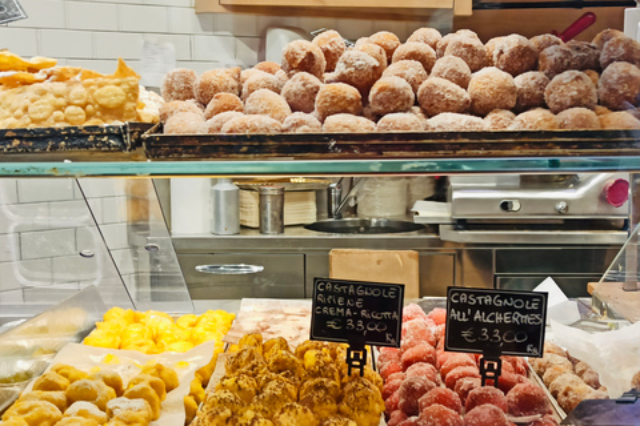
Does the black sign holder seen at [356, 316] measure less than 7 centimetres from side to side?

No

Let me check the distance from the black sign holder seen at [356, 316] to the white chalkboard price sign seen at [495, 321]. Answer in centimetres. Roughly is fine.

~16 centimetres

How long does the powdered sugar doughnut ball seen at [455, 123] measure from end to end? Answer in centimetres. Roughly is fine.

~6 centimetres

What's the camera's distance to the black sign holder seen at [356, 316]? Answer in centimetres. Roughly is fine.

~112 centimetres

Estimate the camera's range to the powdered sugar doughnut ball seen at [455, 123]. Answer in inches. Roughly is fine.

~40 inches

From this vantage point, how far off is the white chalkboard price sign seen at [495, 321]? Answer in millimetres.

~1092 millimetres

